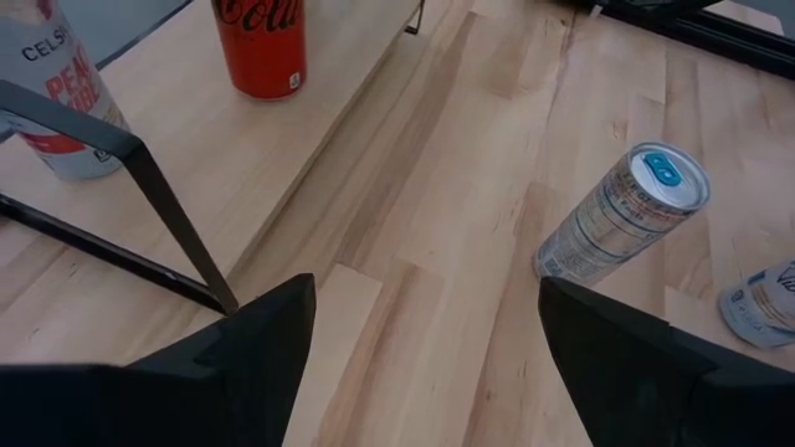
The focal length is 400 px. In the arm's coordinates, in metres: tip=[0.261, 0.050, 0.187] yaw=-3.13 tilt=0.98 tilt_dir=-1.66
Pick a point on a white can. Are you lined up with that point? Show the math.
White can: pixel (758, 303)
Going straight down, the gripper lands at: (373, 427)
Offset right in the picture ≈ 0.304 m
Offset up in the picture ≈ 0.091 m
Picture right, in the arm's axes = (cos(yaw), sin(yaw)) = (cos(-3.13), sin(-3.13)) = (-1.000, -0.012)
Picture up, in the arm's axes = (-sin(yaw), cos(yaw)) = (0.012, -1.000)
Move = offset right × picture right + offset up × picture up = 0.304 × (-1.000, -0.012) + 0.091 × (0.012, -1.000) = (-0.303, -0.095) m
Target = tip + move = (0.261, 0.050) + (-0.303, -0.095) = (-0.042, -0.045) m
Length of the move = √((-0.303)² + (-0.095)²) = 0.318 m
Lined up (within 0.02 m)? 0.318 ≥ 0.02, so no
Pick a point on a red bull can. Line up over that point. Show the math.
Red bull can: pixel (650, 193)
Going straight down, the gripper lands at: (373, 427)
Offset right in the picture ≈ 0.146 m
Offset up in the picture ≈ 0.105 m
Picture right, in the arm's axes = (cos(yaw), sin(yaw)) = (cos(-3.13), sin(-3.13)) = (-1.000, -0.012)
Picture up, in the arm's axes = (-sin(yaw), cos(yaw)) = (0.012, -1.000)
Move = offset right × picture right + offset up × picture up = 0.146 × (-1.000, -0.012) + 0.105 × (0.012, -1.000) = (-0.145, -0.107) m
Target = tip + move = (0.261, 0.050) + (-0.145, -0.107) = (0.116, -0.057) m
Length of the move = √((-0.145)² + (-0.107)²) = 0.180 m
Already lined up (within 0.02 m)? 0.180 ≥ 0.02, so no
